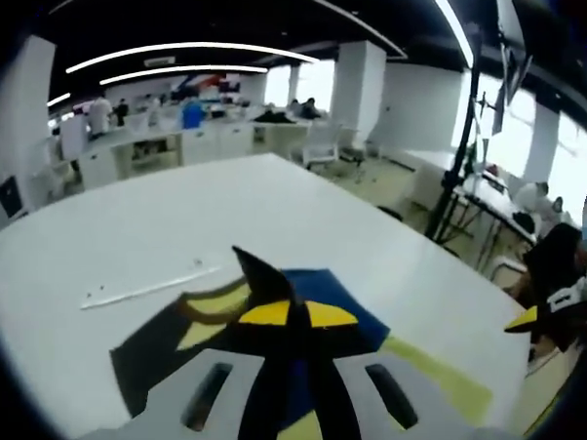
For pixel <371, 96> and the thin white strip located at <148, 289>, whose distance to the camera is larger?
Pixel <371, 96>, by depth.
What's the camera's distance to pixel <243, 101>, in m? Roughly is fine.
Maybe 4.67 m.
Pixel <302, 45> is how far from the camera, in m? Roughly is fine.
Roughly 3.81 m from the viewpoint.
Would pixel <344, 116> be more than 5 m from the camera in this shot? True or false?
False.
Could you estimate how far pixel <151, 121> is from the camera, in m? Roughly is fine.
It's roughly 1.55 m from the lens.
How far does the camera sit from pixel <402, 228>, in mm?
The camera is 482 mm from pixel <402, 228>.
